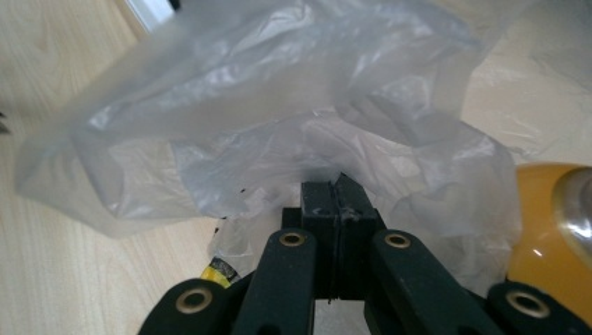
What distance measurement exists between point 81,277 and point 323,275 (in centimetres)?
18.9

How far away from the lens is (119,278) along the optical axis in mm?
194

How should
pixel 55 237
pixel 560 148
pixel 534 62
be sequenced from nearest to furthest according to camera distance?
pixel 55 237 → pixel 560 148 → pixel 534 62

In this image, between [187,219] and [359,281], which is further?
[187,219]

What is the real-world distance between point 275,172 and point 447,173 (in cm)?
7.9

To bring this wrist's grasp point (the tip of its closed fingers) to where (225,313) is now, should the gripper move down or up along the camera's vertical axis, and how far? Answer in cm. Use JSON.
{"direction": "down", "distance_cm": 1.9}

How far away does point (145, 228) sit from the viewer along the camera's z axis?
0.693 feet

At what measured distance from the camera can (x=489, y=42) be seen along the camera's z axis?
0.331 metres

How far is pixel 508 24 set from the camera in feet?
1.148

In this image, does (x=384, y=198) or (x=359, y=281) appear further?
(x=384, y=198)

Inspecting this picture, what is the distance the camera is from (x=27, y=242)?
8.09 inches

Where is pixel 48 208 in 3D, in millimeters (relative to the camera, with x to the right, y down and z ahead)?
(-179, 29, 219)

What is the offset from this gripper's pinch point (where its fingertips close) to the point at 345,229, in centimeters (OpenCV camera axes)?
(0.4, 0.8, -3.4)

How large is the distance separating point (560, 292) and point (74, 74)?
38.0cm

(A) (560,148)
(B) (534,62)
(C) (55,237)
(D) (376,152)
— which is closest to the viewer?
(D) (376,152)

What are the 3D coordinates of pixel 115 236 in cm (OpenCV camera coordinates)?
(-12.4, 4.7, 20.8)

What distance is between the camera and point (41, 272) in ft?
0.640

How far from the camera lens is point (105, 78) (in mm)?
283

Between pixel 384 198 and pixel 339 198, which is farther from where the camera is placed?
pixel 384 198

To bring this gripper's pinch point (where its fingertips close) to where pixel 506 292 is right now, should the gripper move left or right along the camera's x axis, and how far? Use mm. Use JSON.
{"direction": "right", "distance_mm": 32}

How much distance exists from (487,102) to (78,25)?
44.2cm

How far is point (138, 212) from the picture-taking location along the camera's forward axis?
21.1 centimetres

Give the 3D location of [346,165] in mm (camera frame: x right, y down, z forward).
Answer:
(23, -1, 137)

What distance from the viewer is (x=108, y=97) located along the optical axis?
0.267 meters

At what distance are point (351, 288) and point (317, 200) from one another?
0.085ft

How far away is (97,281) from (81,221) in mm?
47

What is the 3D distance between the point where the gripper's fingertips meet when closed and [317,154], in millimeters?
29
